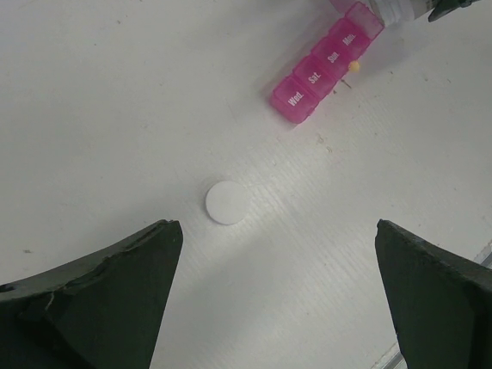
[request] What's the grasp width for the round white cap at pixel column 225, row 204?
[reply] 1.5 in
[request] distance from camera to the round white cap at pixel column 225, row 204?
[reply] 11.8 in
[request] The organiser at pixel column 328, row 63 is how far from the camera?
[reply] 12.5 in
